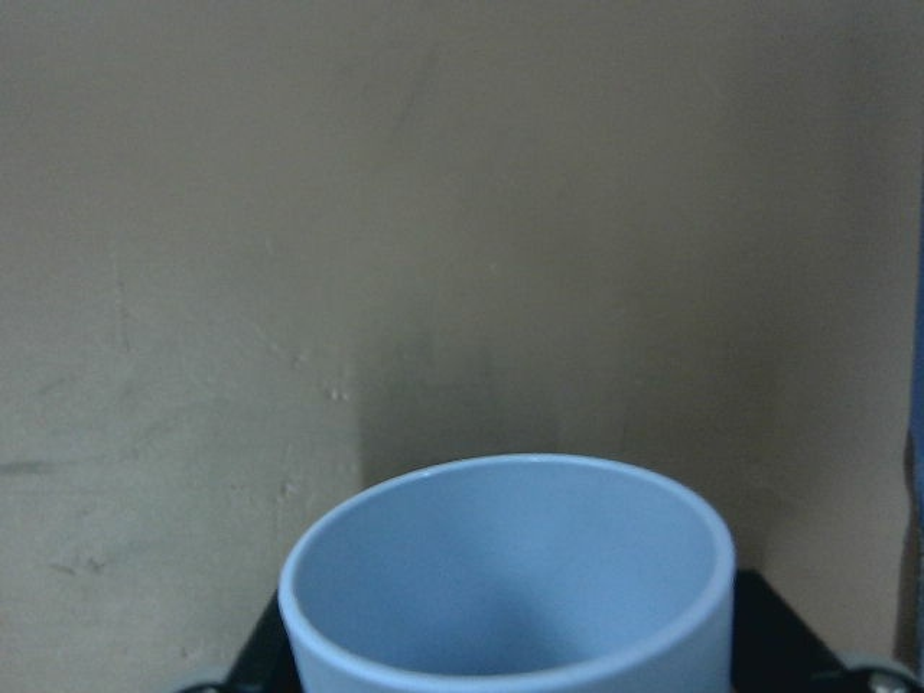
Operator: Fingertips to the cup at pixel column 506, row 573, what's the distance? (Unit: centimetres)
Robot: 0.7 cm away.
